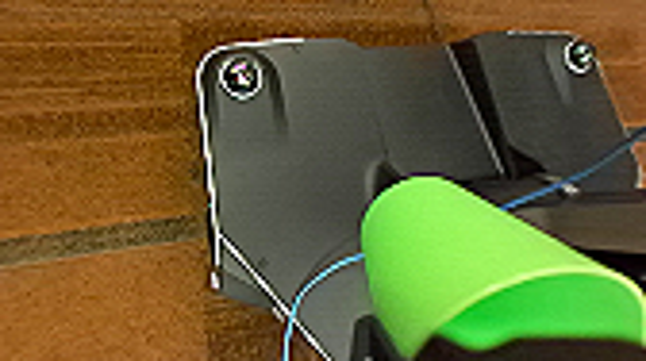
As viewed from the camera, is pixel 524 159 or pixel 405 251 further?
pixel 524 159

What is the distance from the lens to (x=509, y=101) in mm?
534

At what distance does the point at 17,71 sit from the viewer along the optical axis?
0.59m

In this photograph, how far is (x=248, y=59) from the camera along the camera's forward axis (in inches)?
17.91

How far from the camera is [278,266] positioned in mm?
403

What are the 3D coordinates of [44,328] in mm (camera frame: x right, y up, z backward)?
(-505, -269, -631)

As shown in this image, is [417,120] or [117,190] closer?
[417,120]

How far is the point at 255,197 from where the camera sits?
42.0 cm

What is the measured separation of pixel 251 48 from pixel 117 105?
0.38m

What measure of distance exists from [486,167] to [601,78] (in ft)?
0.88

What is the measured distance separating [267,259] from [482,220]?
31.3cm

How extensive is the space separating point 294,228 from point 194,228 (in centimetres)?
22.9

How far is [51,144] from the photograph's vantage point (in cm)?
66.5

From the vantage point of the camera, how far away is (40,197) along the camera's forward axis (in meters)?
0.65

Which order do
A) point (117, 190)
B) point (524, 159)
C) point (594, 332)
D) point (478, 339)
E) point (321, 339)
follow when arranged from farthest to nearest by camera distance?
point (117, 190) → point (524, 159) → point (321, 339) → point (478, 339) → point (594, 332)

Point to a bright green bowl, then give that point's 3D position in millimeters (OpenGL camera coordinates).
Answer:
(482,270), at (46, -26, -100)

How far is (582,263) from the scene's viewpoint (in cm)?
9.7

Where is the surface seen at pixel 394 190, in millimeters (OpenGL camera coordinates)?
(35, -5, -172)
